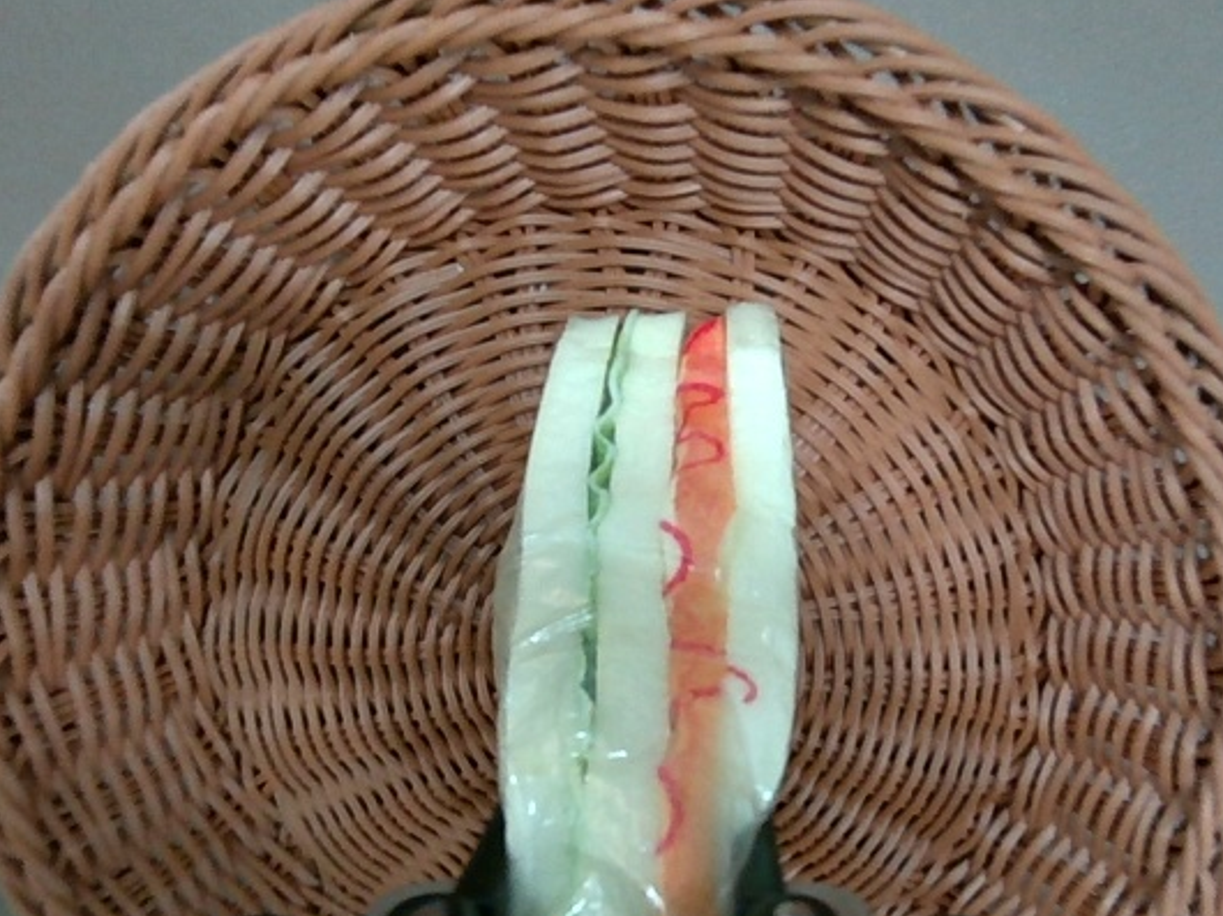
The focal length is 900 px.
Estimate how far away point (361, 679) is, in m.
0.238
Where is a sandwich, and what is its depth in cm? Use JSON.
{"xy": [654, 661], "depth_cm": 14.6}
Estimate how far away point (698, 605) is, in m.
0.149
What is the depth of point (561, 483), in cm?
15.7
